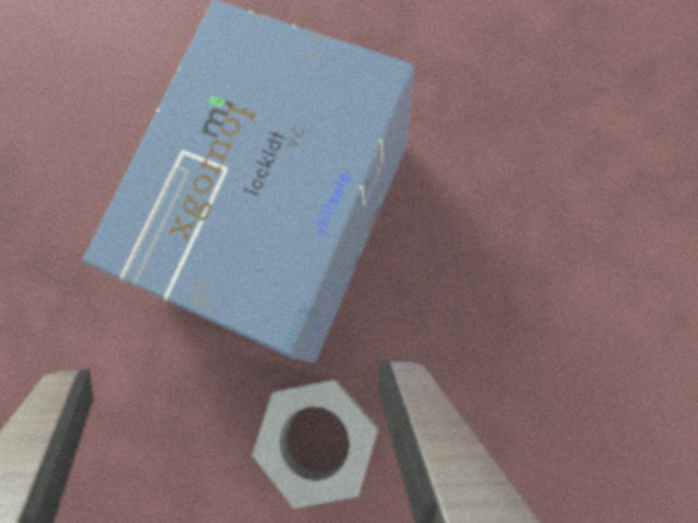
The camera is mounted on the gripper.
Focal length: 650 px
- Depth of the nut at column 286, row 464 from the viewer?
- about 9.1 inches
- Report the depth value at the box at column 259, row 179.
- about 7.6 inches
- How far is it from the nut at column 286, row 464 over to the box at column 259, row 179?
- about 4.0 inches
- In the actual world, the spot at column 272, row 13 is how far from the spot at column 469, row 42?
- about 3.4 inches
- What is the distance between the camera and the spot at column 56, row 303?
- about 10.4 inches
